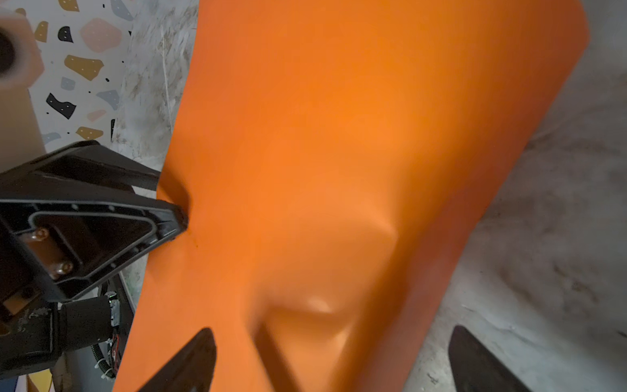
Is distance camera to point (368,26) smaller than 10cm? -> yes
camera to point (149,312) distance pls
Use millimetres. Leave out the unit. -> 169
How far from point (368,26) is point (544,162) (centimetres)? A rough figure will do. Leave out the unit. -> 9
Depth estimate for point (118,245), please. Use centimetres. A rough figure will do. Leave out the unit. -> 16
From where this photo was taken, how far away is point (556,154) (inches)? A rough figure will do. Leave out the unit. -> 4
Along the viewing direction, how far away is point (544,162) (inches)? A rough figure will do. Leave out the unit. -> 4
